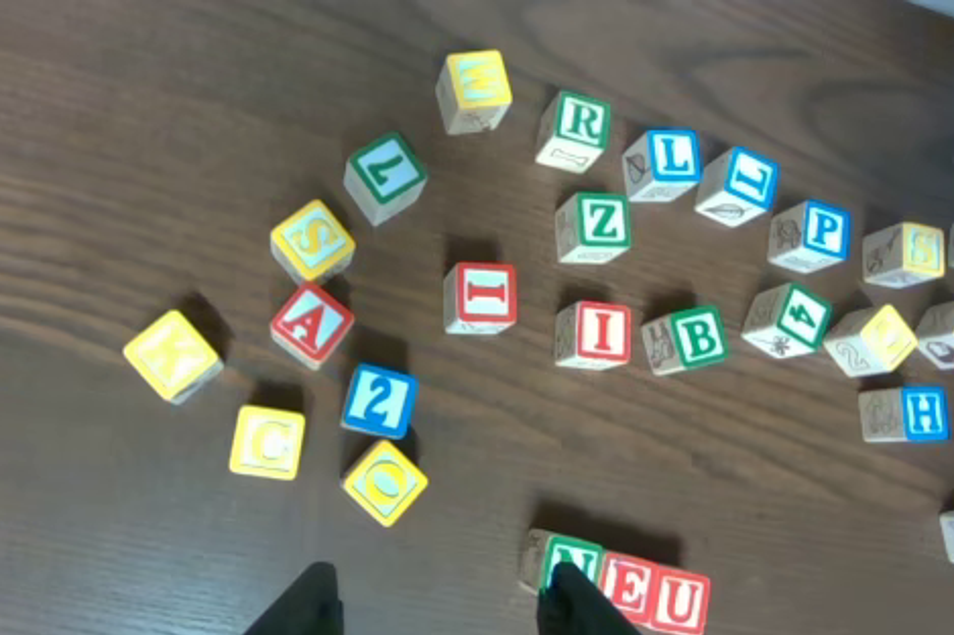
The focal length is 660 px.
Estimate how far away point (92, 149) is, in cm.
32.7
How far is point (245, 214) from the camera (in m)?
0.34
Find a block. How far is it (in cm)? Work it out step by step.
Pixel: (175, 359)
Opposite edges: (148, 328), (199, 387)
Span in the image = sqrt((199 - 148)**2 + (387 - 328)**2) = 78 px
Actual span ~ 3.4 cm
Depth = focal length * actual span / span in the image = 660 * 3.4 / 78 = 28.8 cm
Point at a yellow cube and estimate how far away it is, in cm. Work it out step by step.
Pixel: (383, 485)
Opposite edges: (361, 458), (408, 506)
Span in the image = sqrt((408 - 361)**2 + (506 - 458)**2) = 67 px
Actual span ~ 3.1 cm
Depth = focal length * actual span / span in the image = 660 * 3.1 / 67 = 30.5 cm
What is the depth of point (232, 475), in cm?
32.1
